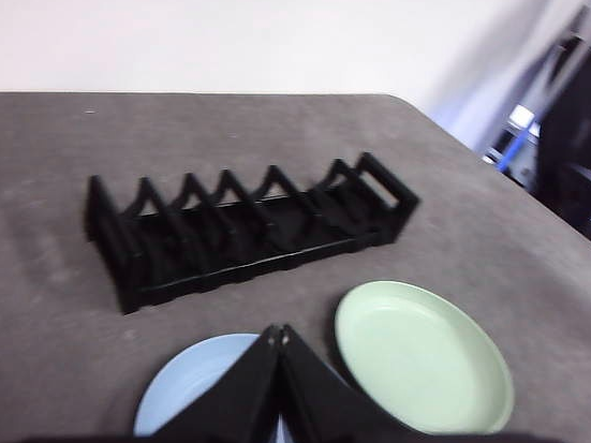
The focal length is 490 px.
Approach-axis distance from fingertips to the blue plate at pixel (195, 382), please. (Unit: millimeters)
Around 243 millimeters forward.
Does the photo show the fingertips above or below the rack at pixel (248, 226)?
In the photo, the fingertips are below the rack at pixel (248, 226).
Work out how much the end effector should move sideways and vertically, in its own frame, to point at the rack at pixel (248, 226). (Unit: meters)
To center the rack at pixel (248, 226) on the tool axis, the gripper moves 0.035 meters to the left and 0.106 meters down.
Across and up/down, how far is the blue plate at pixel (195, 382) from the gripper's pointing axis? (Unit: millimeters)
Go 72 millimeters to the left and 192 millimeters down.
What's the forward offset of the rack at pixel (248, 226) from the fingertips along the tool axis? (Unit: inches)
Around 16.3 inches forward.
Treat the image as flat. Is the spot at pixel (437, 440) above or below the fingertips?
In the image, the spot at pixel (437, 440) is below the fingertips.
